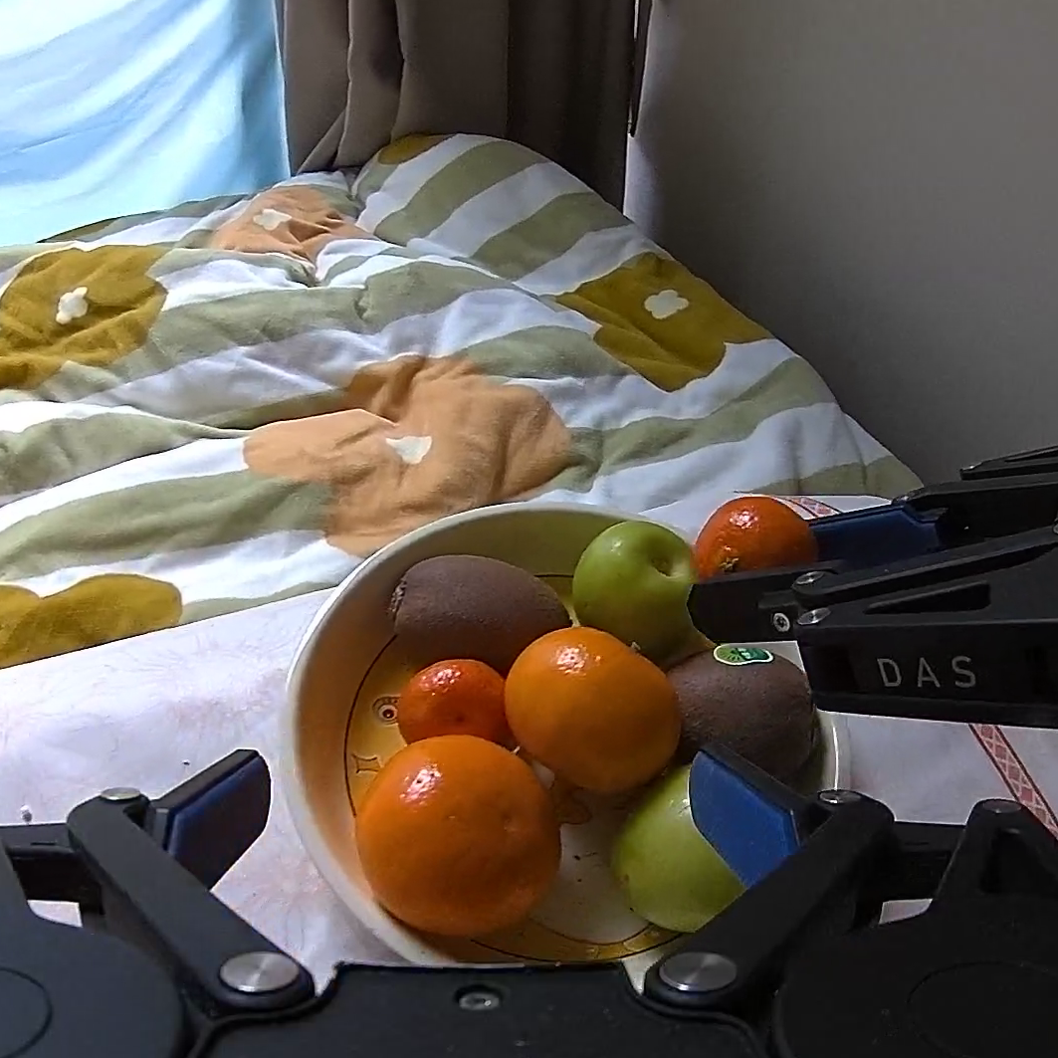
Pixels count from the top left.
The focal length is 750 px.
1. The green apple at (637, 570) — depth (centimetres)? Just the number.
26.4
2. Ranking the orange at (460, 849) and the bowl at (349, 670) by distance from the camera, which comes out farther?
bowl
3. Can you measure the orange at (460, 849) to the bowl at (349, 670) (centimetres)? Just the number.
10.1
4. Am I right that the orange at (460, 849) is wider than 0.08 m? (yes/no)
no
